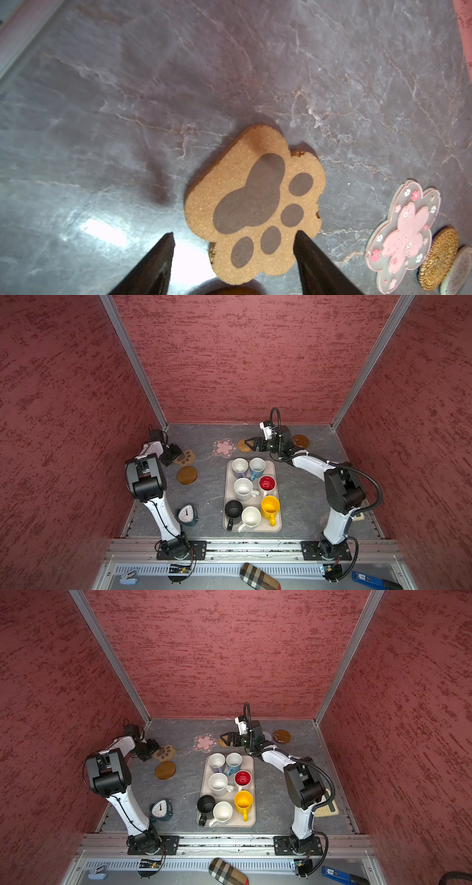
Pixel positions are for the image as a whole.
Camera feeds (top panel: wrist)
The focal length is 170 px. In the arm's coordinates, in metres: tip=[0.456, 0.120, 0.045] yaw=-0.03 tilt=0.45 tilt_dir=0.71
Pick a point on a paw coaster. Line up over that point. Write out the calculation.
Paw coaster: pixel (253, 204)
Spot straight below the gripper: (219, 216)
Error right in the picture ≈ 0.026 m
Error up in the picture ≈ 0.004 m
Picture right, in the arm's axes = (cos(yaw), sin(yaw)) = (cos(-0.03), sin(-0.03)) = (1.000, -0.030)
Picture up, in the arm's axes = (-sin(yaw), cos(yaw)) = (0.030, 1.000)
Move = error right × picture right + error up × picture up = 0.026 × (1.000, -0.030) + 0.004 × (0.030, 1.000) = (0.026, 0.003) m
Goal = tip + move = (0.456, 0.120) + (0.026, 0.003) = (0.482, 0.123) m
Distance to move = √(0.026² + 0.003²) = 0.026 m
Lined up before moving (within 0.02 m)? 0.026 ≥ 0.02, so no
